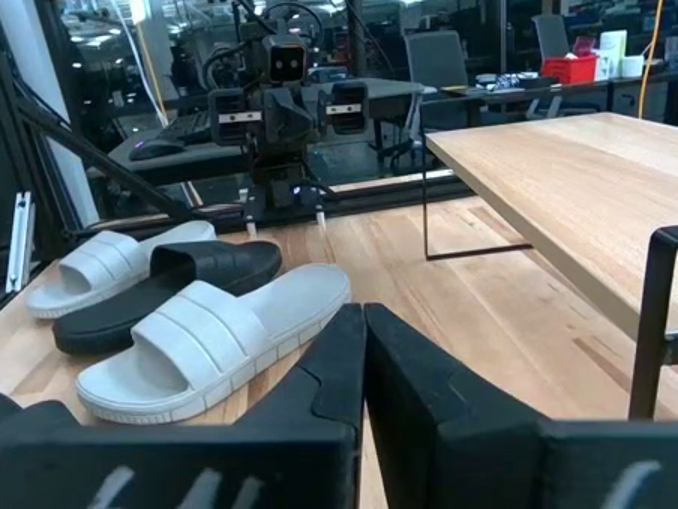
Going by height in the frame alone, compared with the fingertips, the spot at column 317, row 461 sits lower.
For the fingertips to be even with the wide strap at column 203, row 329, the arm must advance 23.2 cm.
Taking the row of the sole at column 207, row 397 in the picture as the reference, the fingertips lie above it.
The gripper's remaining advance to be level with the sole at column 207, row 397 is 20.2 cm.
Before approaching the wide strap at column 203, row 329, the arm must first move 10.3 cm to the left and 14.1 cm down.
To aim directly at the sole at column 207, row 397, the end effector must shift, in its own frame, down.
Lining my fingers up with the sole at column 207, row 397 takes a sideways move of 9.6 cm to the left.
